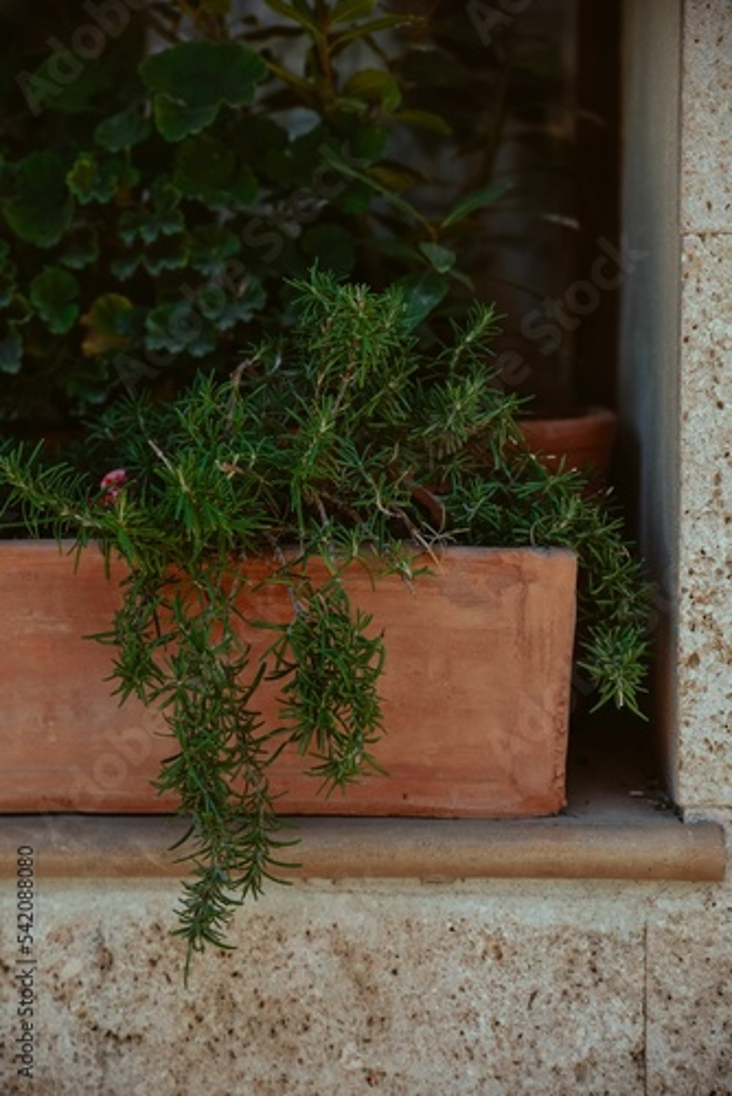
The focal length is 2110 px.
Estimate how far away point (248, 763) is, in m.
1.487
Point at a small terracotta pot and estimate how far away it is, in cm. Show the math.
Position in the image: (575, 441)
Opposite edges: (524, 437), (614, 441)
Span in the image = sqrt((614 - 524)^2 + (441 - 437)^2) = 90 px
True span ≈ 7.5 cm
Depth = focal length * true span / span in the image = 2110 * 7.5 / 90 = 175.8 cm
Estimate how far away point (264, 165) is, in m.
1.810
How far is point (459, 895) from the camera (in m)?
1.573
